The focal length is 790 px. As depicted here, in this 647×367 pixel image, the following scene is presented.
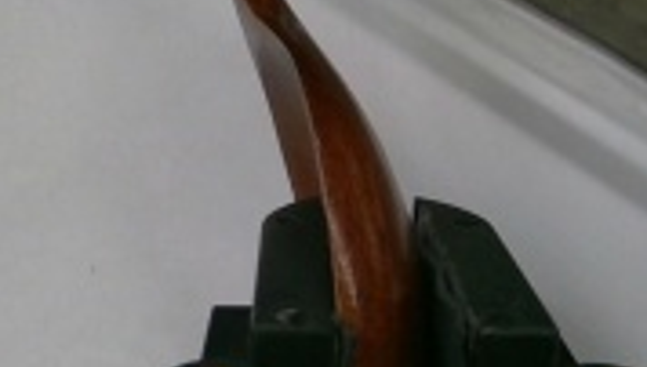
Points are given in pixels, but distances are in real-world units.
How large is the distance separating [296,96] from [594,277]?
0.269ft

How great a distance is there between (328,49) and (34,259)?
87mm

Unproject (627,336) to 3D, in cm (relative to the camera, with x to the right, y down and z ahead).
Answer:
(5.7, 2.9, 15.0)

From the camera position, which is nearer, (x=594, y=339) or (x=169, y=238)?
(x=594, y=339)

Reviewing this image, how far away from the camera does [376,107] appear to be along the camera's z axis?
0.615 feet

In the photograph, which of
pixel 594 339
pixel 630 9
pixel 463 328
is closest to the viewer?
pixel 463 328

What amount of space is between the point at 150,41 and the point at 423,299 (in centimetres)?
14.2

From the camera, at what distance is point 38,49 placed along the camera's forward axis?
0.210 m

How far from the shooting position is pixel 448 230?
0.298 ft

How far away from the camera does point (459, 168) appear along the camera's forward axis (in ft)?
0.575

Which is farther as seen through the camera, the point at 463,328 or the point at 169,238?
the point at 169,238

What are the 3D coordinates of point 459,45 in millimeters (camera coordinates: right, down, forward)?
(33, -34, 196)

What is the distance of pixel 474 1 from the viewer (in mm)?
203

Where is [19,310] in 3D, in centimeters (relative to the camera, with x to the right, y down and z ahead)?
(-6.5, 2.7, 16.6)

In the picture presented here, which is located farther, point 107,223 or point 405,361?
point 107,223

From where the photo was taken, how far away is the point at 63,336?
0.531 ft

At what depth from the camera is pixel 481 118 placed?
182mm

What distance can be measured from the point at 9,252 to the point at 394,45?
10.4 centimetres

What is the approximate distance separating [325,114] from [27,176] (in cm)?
11.3

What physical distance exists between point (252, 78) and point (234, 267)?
53 millimetres

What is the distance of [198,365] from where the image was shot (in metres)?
0.071

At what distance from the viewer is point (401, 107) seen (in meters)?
0.187

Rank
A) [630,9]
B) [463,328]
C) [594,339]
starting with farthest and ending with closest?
[630,9], [594,339], [463,328]
